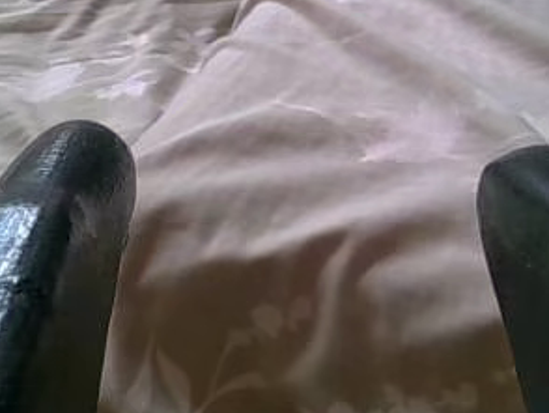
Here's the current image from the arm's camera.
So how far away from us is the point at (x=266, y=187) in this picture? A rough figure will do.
approx. 0.33 m

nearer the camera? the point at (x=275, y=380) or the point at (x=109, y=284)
the point at (x=109, y=284)

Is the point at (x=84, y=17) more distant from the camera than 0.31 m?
yes

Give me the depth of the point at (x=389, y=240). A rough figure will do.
approx. 0.31 m

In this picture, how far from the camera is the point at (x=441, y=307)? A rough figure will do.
approx. 0.29 m

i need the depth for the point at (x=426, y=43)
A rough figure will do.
approx. 0.41 m

